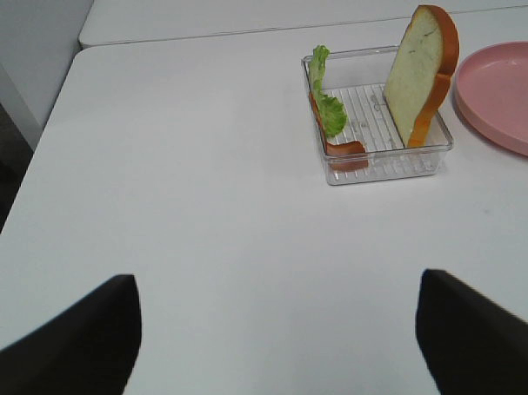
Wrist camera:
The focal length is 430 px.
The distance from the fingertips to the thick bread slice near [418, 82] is 40 centimetres.
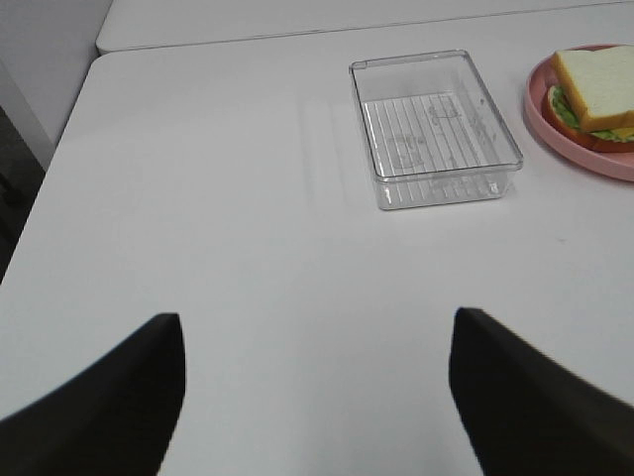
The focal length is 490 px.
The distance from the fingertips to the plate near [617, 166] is 44 centimetres.
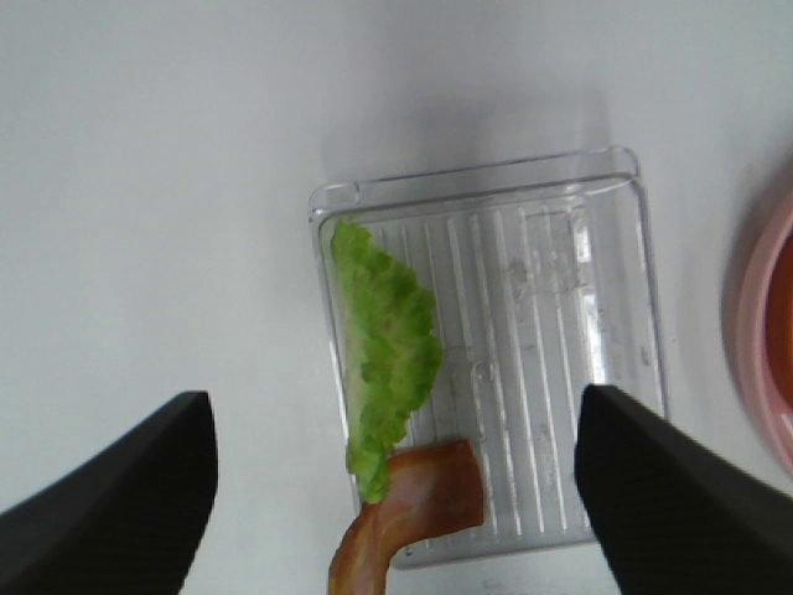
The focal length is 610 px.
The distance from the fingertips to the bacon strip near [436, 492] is 19 centimetres.
